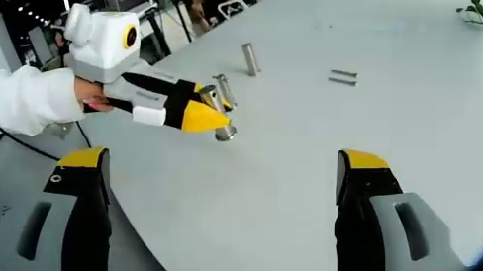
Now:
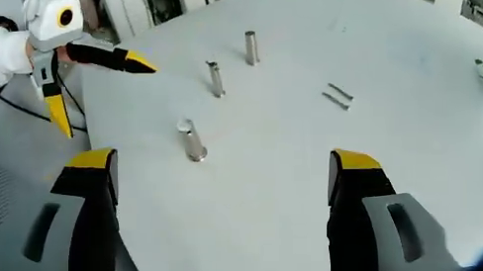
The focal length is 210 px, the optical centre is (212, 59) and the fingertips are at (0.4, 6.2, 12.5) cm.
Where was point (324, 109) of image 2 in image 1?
[331, 91]
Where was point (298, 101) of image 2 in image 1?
[306, 92]
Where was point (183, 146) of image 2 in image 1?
[202, 158]
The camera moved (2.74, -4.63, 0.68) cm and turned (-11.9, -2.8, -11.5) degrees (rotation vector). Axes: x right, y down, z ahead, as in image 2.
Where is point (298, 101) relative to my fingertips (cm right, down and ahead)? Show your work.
In image 1: (306, 92)
Lens distortion: small
Corrected for the turn = (306, 92) rotated by (11.9, 2.8, 11.5) degrees = (312, 68)
Parallax in y = 68 - 101 = -33 px
Pixels from centre = 68 - 59 = 9 px
Depth = (focal length · move down - pixels from centre · move ahead) / parallax = (210 · (-4.63) - 9 · 0.68) / (-33) = (-972.3 - 6.12) / (-33) = -978.42 / (-33) = 29.6 cm
Right of the camera ≈ 13.0 cm
Down from the camera ≈ 6.3 cm
Offset = (right, down, depth) - fingertips = (13.0, 6.3, 29.6) - (0.4, 6.2, 12.5) = (12.6, 0.1, 17.1) cm
Between the fingers? no
